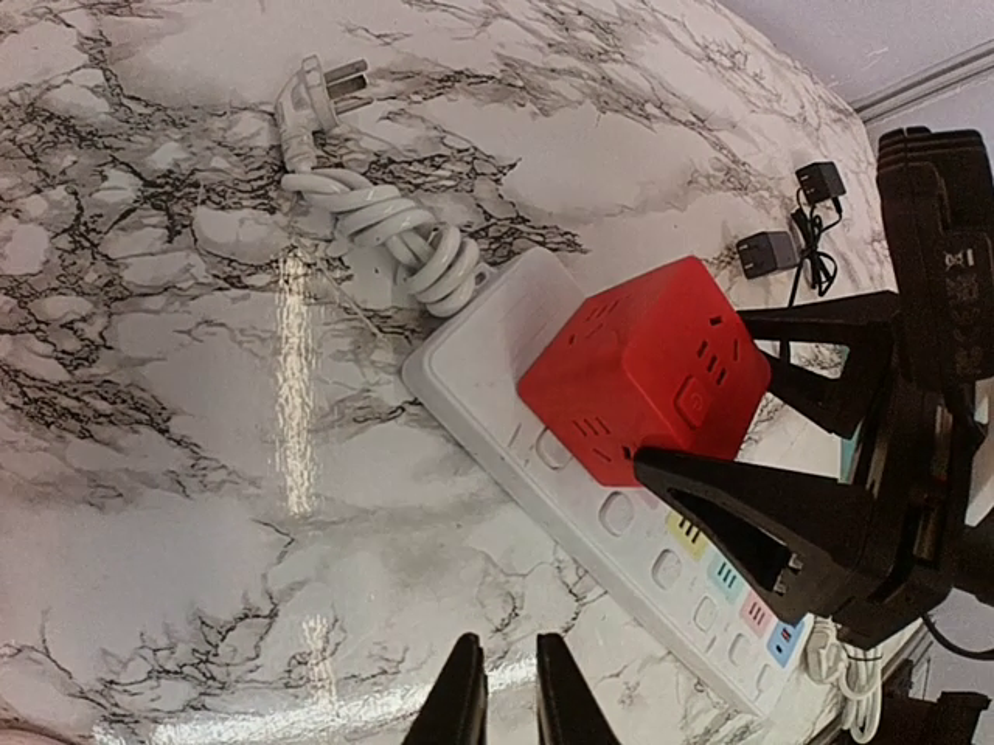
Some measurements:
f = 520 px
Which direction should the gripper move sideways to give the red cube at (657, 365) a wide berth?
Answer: left
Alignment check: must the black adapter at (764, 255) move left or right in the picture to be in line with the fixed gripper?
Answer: left
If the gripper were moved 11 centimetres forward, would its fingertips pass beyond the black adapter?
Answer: No.
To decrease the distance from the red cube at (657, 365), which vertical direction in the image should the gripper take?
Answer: up
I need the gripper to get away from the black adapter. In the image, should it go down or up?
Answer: down
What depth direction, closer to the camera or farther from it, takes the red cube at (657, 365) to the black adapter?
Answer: farther
